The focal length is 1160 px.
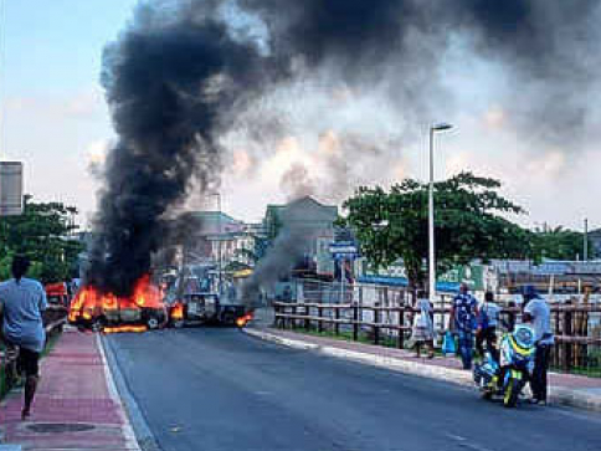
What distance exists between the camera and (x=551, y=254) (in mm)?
61213

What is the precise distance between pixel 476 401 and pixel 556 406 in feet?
3.27

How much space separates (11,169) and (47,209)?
45.4 meters

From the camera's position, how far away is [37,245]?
162 feet

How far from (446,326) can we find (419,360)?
5.29 metres

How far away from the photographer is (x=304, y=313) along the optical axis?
41.5 meters

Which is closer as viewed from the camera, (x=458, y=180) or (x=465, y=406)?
(x=465, y=406)

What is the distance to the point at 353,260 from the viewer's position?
41692 mm

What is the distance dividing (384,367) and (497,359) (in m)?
8.15

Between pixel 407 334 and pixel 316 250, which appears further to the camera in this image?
pixel 316 250

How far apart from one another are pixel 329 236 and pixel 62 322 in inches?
1435

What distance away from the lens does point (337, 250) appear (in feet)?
115

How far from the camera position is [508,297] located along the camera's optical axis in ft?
97.2

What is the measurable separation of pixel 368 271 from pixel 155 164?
16.1 m

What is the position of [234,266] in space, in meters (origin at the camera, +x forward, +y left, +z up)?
(78.27, 4.50, -2.77)

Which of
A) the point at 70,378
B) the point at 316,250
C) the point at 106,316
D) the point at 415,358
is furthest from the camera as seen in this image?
the point at 316,250

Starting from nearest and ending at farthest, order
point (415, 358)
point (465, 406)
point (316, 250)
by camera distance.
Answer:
point (465, 406) < point (415, 358) < point (316, 250)

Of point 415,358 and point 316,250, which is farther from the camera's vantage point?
point 316,250

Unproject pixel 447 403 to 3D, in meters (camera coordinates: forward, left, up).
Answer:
(14.59, -1.83, -2.22)

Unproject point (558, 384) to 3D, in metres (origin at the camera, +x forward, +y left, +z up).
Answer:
(16.20, -3.54, -2.19)

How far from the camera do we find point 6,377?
15.6 m

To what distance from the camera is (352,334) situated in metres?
35.0

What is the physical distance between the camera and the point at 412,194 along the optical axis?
44.3m
